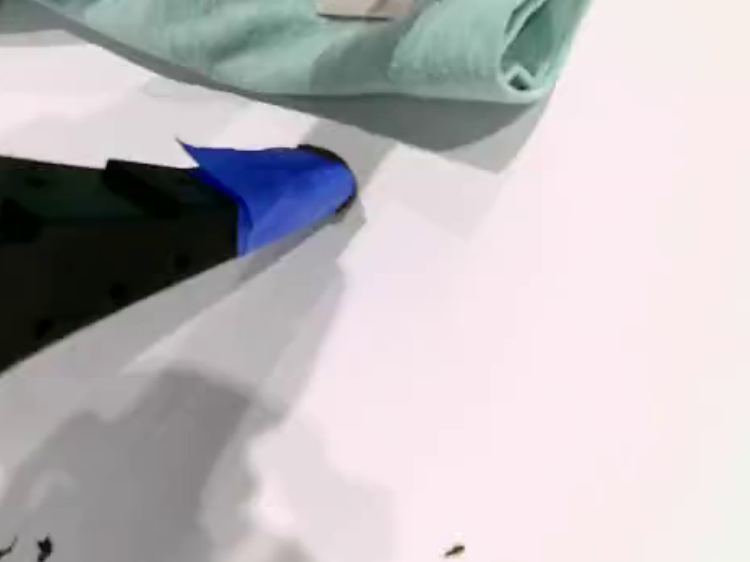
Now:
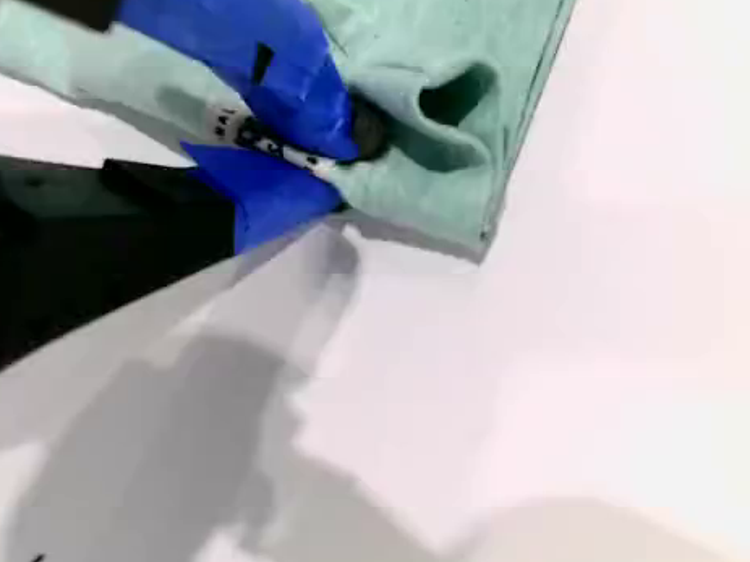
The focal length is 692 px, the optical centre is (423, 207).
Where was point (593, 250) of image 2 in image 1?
out of view
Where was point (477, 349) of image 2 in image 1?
out of view
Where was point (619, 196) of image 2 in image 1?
out of view
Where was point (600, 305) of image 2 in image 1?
out of view
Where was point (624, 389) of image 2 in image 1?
out of view
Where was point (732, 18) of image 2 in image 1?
out of view
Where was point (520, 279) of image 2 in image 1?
out of view
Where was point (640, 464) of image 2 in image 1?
out of view
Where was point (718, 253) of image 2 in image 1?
out of view
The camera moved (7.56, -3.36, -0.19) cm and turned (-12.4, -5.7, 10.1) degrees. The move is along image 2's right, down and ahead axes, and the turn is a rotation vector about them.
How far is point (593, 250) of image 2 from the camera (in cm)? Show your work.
Match in image 1: out of view, so can't triangulate
Depth by eye: about 8.8 cm
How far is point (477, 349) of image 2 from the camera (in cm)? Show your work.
Match in image 1: out of view, so can't triangulate
Depth by eye: about 9.1 cm
